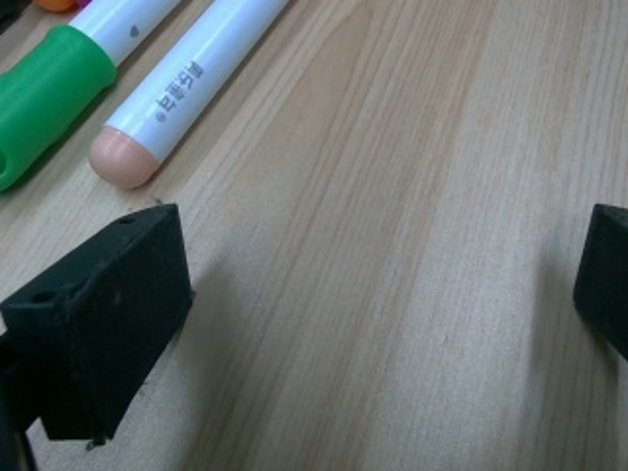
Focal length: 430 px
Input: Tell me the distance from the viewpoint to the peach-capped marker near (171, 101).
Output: ~10.5 cm
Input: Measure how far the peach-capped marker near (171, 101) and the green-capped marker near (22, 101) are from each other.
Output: ~3.5 cm
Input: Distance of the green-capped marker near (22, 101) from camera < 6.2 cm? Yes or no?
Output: No
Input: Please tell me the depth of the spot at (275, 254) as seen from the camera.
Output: ~10.2 cm
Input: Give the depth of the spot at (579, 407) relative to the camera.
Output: ~8.4 cm
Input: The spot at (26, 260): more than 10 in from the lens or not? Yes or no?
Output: No
